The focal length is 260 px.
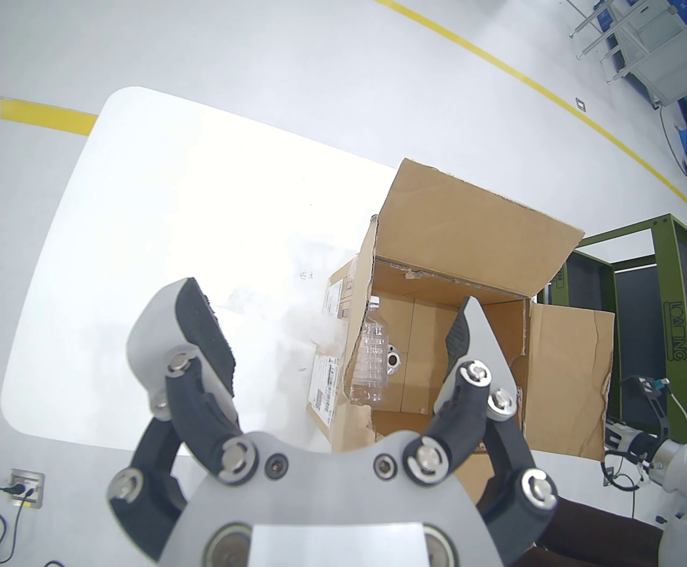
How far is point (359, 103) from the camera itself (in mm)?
1313

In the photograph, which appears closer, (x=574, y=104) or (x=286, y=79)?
(x=286, y=79)

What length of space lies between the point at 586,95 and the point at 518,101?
3.856 feet

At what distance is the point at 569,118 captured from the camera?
1924 mm

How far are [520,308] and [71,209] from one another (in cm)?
73.9

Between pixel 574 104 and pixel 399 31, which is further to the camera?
pixel 574 104

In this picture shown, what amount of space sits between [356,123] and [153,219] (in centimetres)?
120.7

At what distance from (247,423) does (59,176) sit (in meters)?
1.197

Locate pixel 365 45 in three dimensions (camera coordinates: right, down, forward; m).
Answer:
(0.177, -1.369, 1.387)

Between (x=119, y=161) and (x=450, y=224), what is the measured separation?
0.530 meters

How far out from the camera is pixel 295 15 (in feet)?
4.208

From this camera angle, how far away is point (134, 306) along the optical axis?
15.14 inches

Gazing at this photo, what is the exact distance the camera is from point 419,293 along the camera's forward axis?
0.469 m

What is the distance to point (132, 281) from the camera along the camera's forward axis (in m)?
0.389

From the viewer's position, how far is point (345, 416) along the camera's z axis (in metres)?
0.210

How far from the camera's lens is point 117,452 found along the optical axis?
0.353 m

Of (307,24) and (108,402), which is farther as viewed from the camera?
(307,24)

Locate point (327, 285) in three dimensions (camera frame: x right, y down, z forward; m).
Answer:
(-0.014, 0.000, 0.477)

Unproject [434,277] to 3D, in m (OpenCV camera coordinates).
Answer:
(0.146, -0.012, 0.373)

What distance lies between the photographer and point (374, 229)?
0.710 feet

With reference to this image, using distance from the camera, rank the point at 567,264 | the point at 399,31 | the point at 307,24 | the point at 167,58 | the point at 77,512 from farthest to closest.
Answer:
1. the point at 399,31
2. the point at 307,24
3. the point at 167,58
4. the point at 567,264
5. the point at 77,512

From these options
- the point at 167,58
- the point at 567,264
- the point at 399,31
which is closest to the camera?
the point at 567,264

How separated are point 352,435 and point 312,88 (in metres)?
1.521
